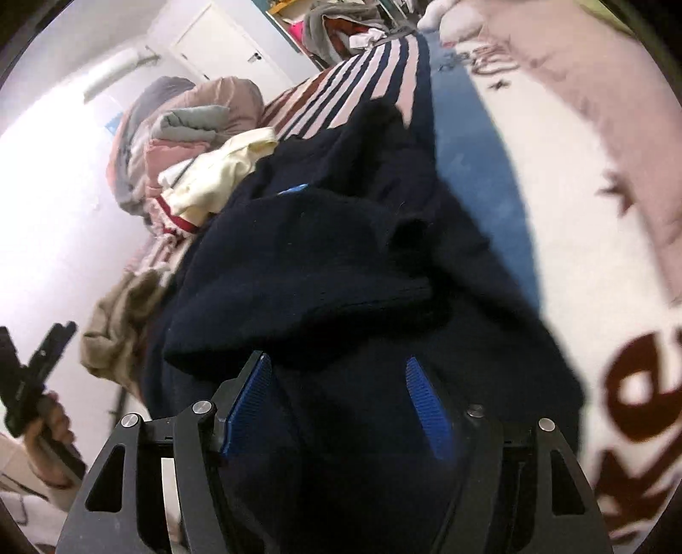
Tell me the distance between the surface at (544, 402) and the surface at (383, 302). Approx. 0.093 metres
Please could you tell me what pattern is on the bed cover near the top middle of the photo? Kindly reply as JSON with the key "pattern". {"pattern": "stripes"}
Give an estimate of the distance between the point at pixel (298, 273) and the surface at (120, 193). Approx. 0.976 metres
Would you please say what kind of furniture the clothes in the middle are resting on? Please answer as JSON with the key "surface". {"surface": "bed"}
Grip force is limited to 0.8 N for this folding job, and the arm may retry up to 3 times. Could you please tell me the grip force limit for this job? 0.8 N
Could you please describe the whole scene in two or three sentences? A dark garment lies partly folded on a bed, in front of the two black gripper fingers with blue pads. Other clothes and fabrics are piled along the left side, and a pinkish pillow or cushion is at the upper right. At the left edge, a hand holds a black device, with a white wall and a door in the background.
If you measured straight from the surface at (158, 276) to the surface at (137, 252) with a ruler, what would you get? Approx. 0.819 metres
